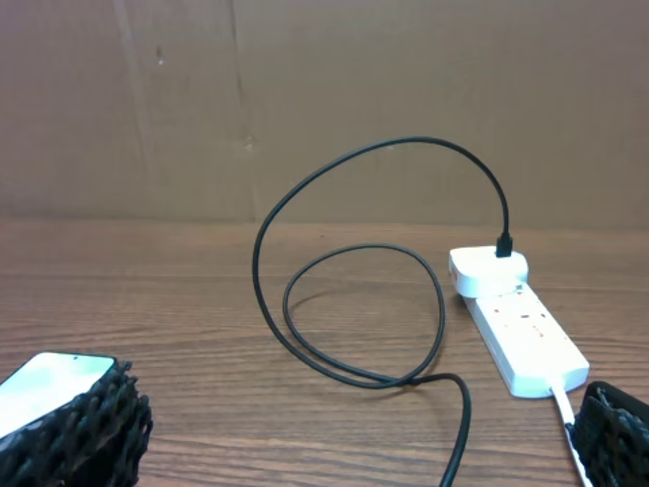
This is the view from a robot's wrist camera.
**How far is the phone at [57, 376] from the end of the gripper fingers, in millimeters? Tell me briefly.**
About 356 millimeters from the phone at [57, 376].

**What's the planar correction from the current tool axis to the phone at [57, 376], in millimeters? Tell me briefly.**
You'd move 247 millimeters to the left and 168 millimeters down.

